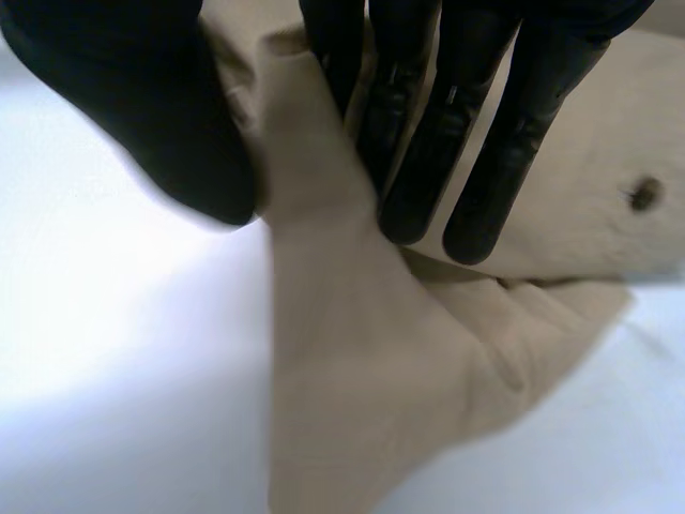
Along the viewing direction, how far away is the spot at pixel (156,317)?
a: 0.238 m b: 0.124 m
a
distance camera the spot at pixel (557,477)
a: 0.226 m b: 0.135 m
a
does the spot at pixel (634,403) sit further than 0.4 m away from the lens
a: Yes b: No
b
Along the viewing direction, how far away is the spot at pixel (106,213)?
a: 0.256 m b: 0.515 m
a
